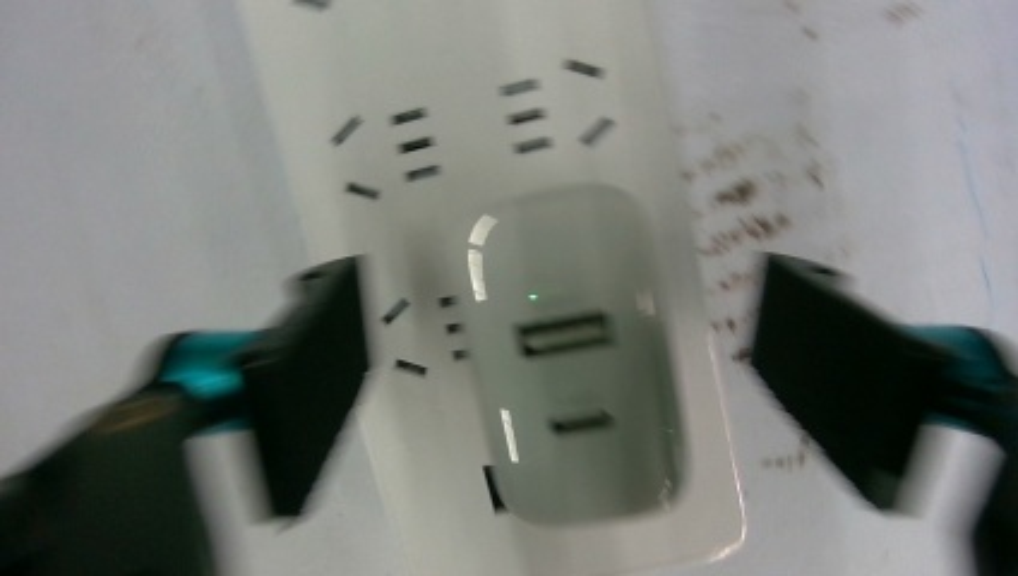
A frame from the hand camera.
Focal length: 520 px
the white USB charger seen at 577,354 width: 4 centimetres
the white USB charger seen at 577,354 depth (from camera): 12 centimetres
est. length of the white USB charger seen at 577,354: 8 centimetres
